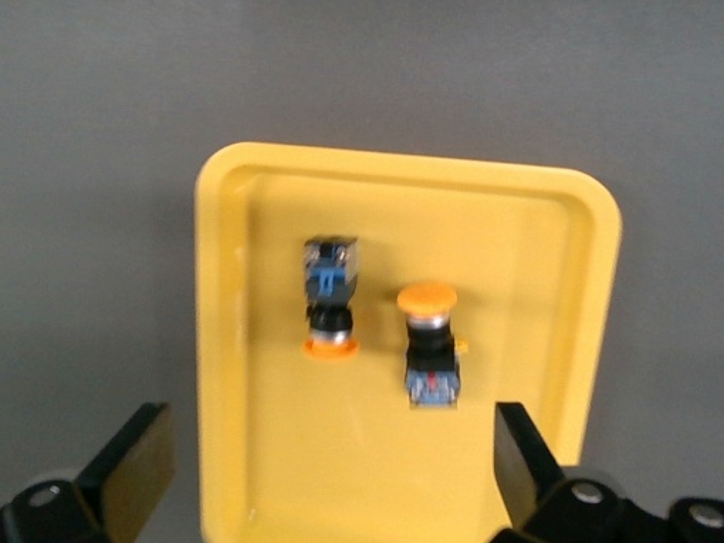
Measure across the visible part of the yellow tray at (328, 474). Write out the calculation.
Physical size ~ 26.9 cm
Edges: (199, 355), (598, 355)
Apparent size = 598 - 199 = 399 px
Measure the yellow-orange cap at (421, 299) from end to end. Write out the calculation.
Physical size ~ 3.7 cm
Edges: (398, 299), (456, 299)
Apparent size = 456 - 398 = 58 px
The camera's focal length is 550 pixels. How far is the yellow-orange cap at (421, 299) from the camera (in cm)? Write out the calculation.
Depth = focal length * physical size / apparent size = 550 * 3.7 / 58 = 35.1 cm
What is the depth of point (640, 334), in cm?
36.5
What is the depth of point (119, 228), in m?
0.413
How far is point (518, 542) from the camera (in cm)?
8.4
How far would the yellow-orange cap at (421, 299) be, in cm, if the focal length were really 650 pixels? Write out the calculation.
Depth = focal length * physical size / apparent size = 650 * 3.7 / 58 = 41.5 cm
